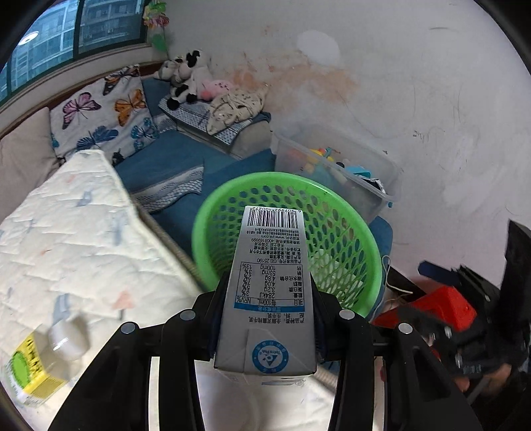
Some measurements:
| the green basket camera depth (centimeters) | 33 |
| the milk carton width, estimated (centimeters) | 4 |
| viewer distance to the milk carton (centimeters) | 9 |
